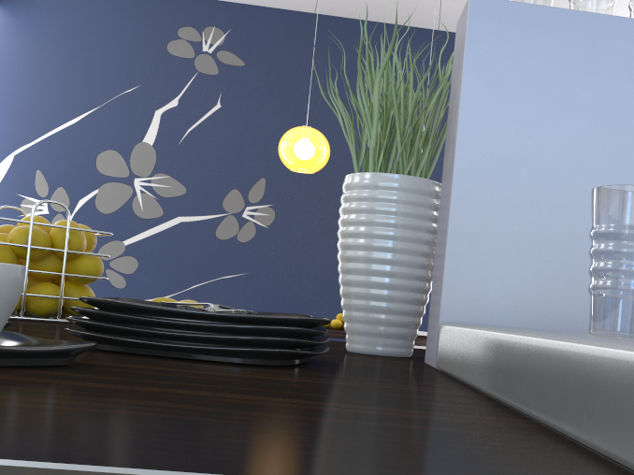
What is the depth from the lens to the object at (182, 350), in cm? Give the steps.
Edges: (71, 333), (328, 350)
Physical size parallel to the image plane ≈ 25.5 cm
Apparent size = √((328 - 71)² + (350 - 333)²) = 258 px
Focal length ≈ 830 px
Depth = focal length × physical size / apparent size = 830 × 25.5 / 258 = 82.0 cm
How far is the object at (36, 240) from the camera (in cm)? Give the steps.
Edges: (8, 241), (51, 241)
Physical size parallel to the image plane ≈ 6.3 cm
Apparent size = 51 - 8 = 43 px
Depth = focal length × physical size / apparent size = 830 × 6.3 / 43 = 121.6 cm
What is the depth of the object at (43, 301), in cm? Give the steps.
Edges: (42, 281), (42, 316)
Physical size parallel to the image plane ≈ 5.2 cm
Apparent size = 316 - 281 = 35 px
Depth = focal length × physical size / apparent size = 830 × 5.2 / 35 = 123.3 cm
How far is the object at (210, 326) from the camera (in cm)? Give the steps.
Edges: (70, 318), (314, 336)
Physical size parallel to the image plane ≈ 24.3 cm
Apparent size = √((314 - 70)² + (336 - 318)²) = 245 px
Depth = focal length × physical size / apparent size = 830 × 24.3 / 245 = 82.3 cm
